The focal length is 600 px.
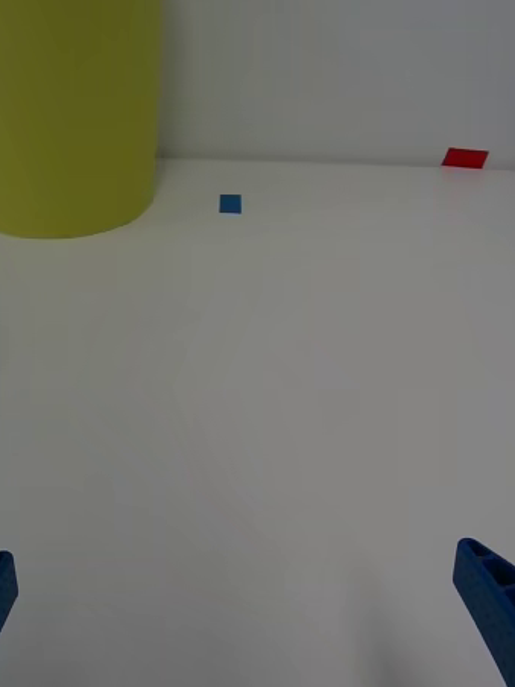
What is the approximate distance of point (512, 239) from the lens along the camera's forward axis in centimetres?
50.4

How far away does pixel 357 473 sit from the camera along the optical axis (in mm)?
287

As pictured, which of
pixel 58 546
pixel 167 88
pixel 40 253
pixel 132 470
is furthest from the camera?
pixel 167 88

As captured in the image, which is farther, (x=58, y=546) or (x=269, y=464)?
(x=269, y=464)

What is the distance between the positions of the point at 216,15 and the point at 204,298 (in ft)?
0.91

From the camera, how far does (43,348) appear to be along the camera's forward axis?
1.151 feet

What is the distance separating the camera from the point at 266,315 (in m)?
0.39

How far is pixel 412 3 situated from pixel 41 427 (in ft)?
1.53

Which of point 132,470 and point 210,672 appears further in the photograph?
point 132,470

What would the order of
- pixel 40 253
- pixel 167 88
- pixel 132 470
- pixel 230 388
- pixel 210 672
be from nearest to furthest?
1. pixel 210 672
2. pixel 132 470
3. pixel 230 388
4. pixel 40 253
5. pixel 167 88

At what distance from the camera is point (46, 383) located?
1.071 ft

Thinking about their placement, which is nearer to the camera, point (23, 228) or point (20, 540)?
point (20, 540)

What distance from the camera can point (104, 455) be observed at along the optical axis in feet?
0.94

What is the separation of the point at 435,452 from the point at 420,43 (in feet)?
1.32

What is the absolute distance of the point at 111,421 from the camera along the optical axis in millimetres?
305

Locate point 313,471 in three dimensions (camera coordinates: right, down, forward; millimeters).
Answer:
(27, 62, 286)

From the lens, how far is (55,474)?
0.901 feet

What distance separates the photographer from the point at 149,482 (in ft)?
0.90

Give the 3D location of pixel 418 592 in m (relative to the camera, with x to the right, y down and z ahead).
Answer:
(0.065, 0.100, 0.235)

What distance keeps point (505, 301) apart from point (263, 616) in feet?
0.97

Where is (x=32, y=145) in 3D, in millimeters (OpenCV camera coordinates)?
(-153, -135, 411)

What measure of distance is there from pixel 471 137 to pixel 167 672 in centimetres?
56.5

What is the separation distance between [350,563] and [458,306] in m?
0.23
